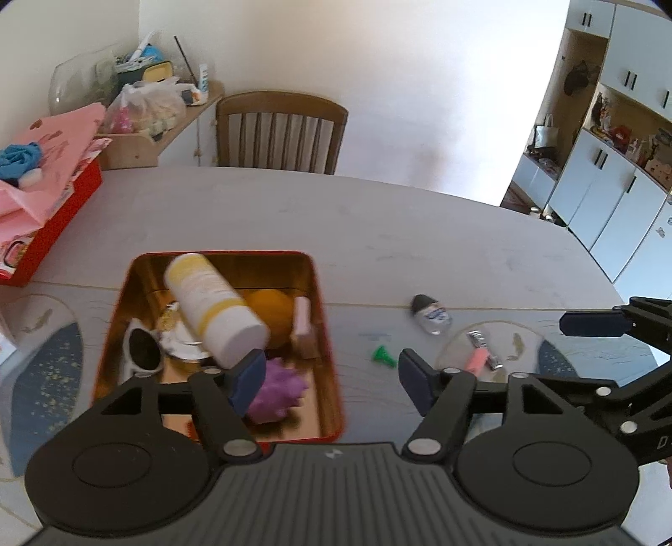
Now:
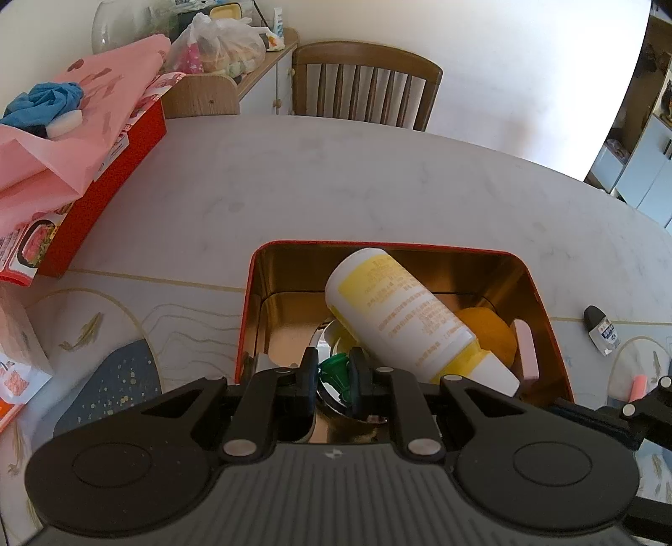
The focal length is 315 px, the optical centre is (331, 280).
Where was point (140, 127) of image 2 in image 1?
[82, 178]
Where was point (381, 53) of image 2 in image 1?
[294, 100]
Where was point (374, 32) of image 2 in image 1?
[290, 80]
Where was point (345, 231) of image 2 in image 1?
hidden
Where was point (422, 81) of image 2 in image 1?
[331, 123]
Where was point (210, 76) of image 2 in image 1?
[134, 136]
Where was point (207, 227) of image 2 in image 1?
[121, 252]
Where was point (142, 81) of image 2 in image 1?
[81, 145]
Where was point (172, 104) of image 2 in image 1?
[107, 159]
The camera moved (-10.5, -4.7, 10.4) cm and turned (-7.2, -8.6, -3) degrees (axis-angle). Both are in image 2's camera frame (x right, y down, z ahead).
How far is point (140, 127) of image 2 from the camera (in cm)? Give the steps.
In image 1: (82, 178)
Lens distortion: too large to triangulate
Depth by eye ~ 31.3 cm
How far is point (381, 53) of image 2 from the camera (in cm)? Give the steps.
In image 1: (294, 100)
Lens distortion: too large to triangulate
Depth by eye ~ 75.0 cm
